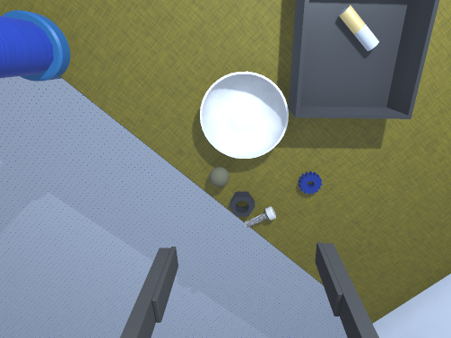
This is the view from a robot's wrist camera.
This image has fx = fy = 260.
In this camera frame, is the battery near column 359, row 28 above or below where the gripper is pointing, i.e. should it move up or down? Looks like up.
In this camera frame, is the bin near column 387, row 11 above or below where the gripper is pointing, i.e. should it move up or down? Looks like up.
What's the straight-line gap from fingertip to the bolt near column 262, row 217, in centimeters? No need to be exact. About 34 centimetres straight-line.
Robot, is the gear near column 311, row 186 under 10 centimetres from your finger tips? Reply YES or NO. NO
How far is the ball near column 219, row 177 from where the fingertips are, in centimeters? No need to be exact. 29 centimetres from the fingertips.
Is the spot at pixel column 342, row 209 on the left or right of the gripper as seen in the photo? I'd say right.
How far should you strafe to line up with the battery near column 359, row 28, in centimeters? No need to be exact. My estimate is 16 centimetres to the right.
